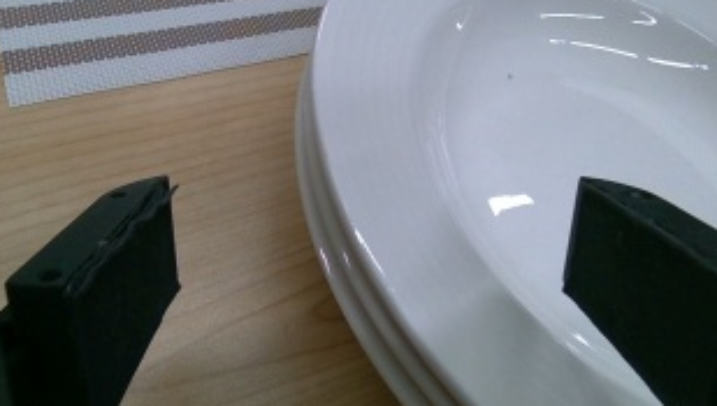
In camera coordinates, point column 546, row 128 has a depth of 180 millimeters.
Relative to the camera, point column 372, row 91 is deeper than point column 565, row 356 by 23 millimeters.
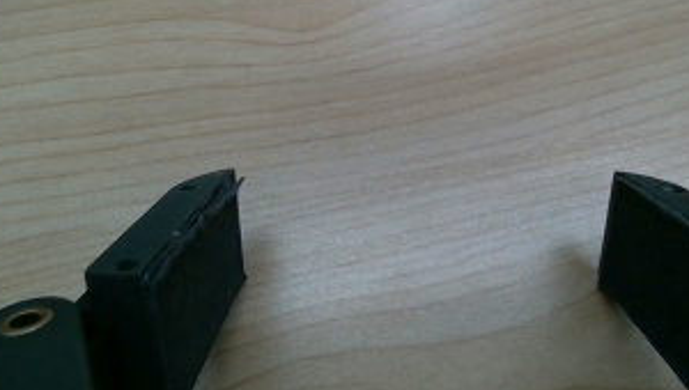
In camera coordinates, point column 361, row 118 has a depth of 122 millimeters.
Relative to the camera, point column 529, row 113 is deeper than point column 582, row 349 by 24 millimeters.
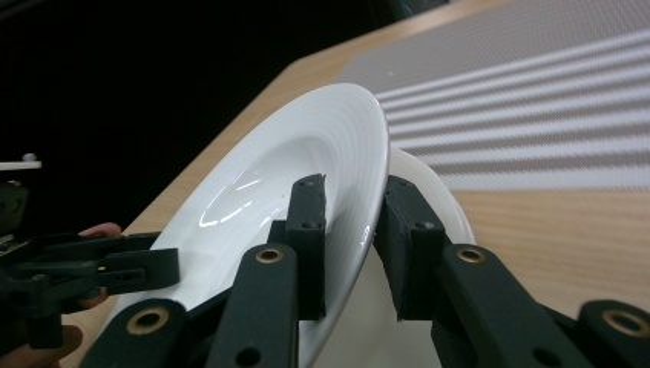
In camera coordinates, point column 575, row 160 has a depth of 177 millimeters.
